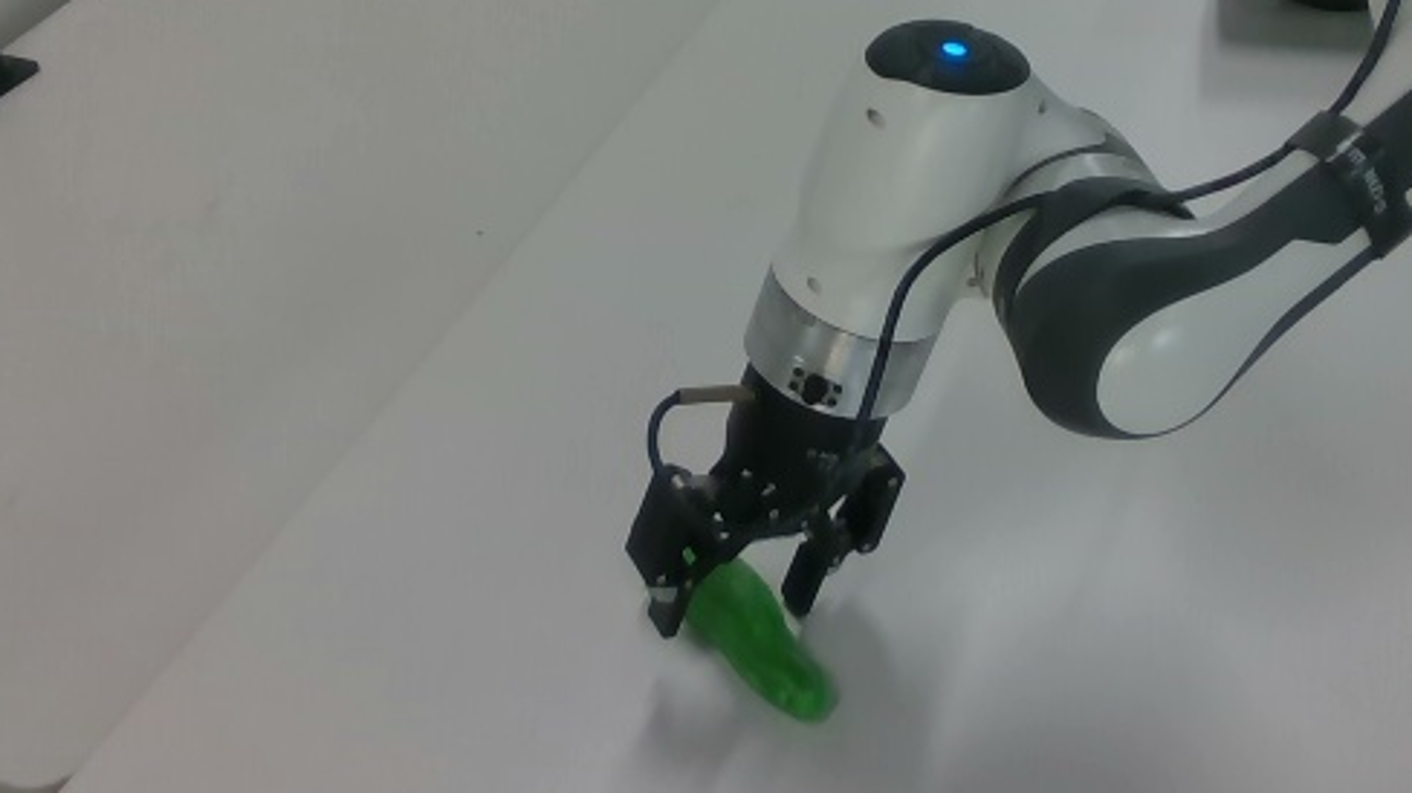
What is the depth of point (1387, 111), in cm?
72.9
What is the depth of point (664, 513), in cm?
85.7
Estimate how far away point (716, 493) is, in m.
0.868
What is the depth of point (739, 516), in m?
0.877
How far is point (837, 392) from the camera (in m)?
0.811
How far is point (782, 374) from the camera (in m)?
0.817
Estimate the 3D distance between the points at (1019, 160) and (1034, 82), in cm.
3.9
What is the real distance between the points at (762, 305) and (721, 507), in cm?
11.2
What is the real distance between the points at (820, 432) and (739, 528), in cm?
8.1
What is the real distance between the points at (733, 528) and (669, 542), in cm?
3.7
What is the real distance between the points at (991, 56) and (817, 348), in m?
0.154
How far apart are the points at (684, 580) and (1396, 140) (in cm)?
40.2
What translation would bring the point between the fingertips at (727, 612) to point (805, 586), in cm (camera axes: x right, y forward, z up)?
4.2, 0.9, 1.2
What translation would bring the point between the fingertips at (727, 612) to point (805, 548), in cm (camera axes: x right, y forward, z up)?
4.2, 0.8, 3.3
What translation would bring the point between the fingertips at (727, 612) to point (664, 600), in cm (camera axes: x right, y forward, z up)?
-3.1, -4.6, 1.5
